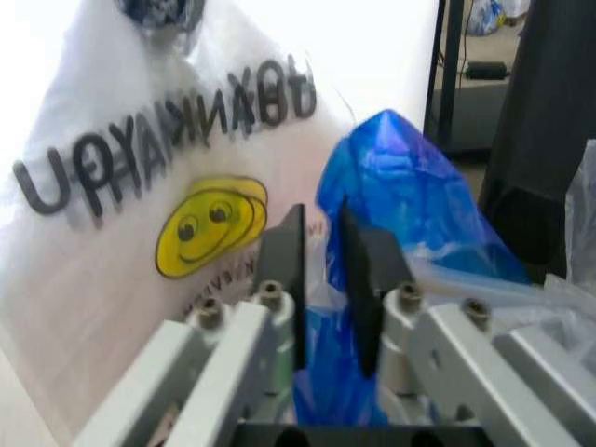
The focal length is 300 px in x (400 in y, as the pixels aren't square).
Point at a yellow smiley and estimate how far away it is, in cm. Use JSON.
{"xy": [222, 214], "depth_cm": 31.0}
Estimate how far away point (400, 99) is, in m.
0.547
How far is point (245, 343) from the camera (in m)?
0.072
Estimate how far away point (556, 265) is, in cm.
62.3
